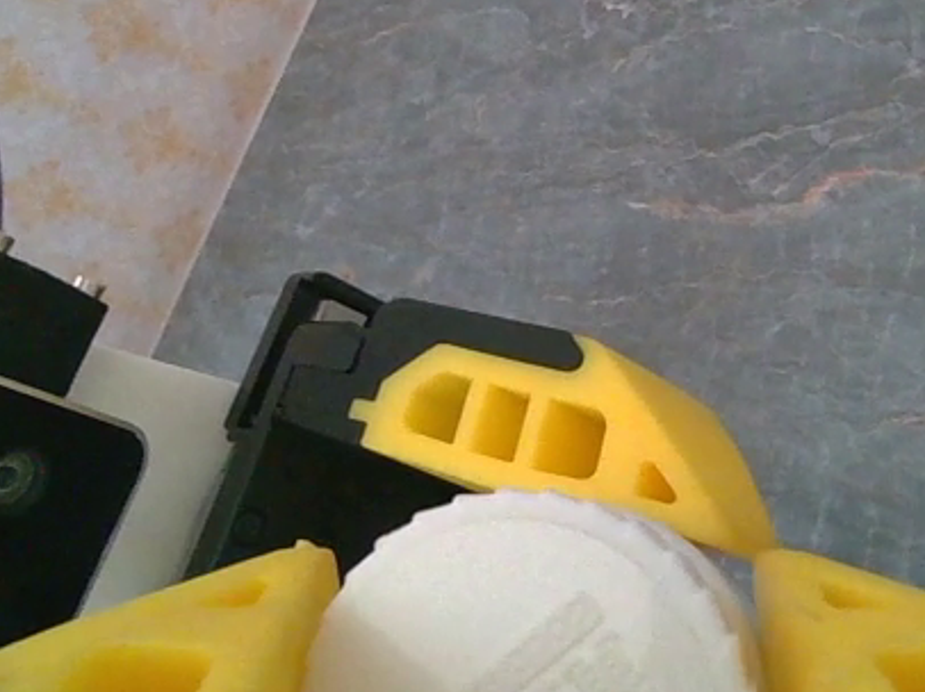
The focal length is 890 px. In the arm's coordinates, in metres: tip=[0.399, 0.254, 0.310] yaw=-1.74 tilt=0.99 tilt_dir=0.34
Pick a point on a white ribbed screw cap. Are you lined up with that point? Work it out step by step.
White ribbed screw cap: at (527, 631)
Spot straight below the gripper: (550, 593)
Error right in the image ≈ 0.008 m (measured in the arm's xy plane; from this camera angle, the point appears left of the landing spot)
Error up in the image ≈ -0.004 m
Image right, in the arm's axes = (cos(yaw), sin(yaw)) = (cos(-1.74), sin(-1.74)) = (-0.168, -0.986)
Image up, in the arm's axes = (-sin(yaw), cos(yaw)) = (0.986, -0.168)
Move = error right × image right + error up × image up = 0.008 × (-0.168, -0.986) + (-0.004) × (0.986, -0.168) = (-0.005, -0.007) m
Goal = tip + move = (0.399, 0.254) + (-0.005, -0.007) = (0.394, 0.247) m
Length of the move = √((-0.005)² + (-0.007)²) = 0.009 m
Lined up (within 0.02 m)? 0.009 < 0.02, so yes
